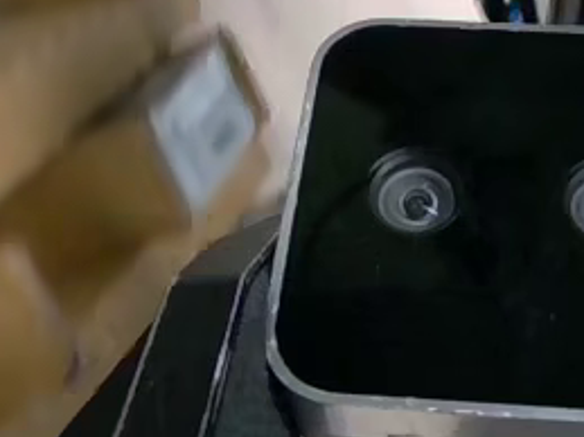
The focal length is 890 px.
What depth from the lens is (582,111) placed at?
0.290 feet

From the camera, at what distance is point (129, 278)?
0.145 m

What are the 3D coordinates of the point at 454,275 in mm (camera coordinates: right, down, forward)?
(15, 5, 83)

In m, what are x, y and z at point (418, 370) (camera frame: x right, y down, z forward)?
(0.011, 0.013, 0.078)

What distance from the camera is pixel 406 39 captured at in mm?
95

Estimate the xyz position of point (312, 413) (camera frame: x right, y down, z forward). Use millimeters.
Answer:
(2, 17, 80)

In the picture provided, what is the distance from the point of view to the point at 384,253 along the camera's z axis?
0.084m

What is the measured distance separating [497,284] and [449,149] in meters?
0.015

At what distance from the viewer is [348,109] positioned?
0.092 metres

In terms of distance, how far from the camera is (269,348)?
0.261 ft

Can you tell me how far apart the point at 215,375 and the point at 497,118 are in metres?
0.040

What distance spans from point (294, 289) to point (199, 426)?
0.020m

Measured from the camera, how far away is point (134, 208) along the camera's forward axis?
0.497 feet

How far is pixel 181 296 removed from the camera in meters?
0.082

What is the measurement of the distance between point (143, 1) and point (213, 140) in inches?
1.36

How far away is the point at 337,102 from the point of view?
0.092m
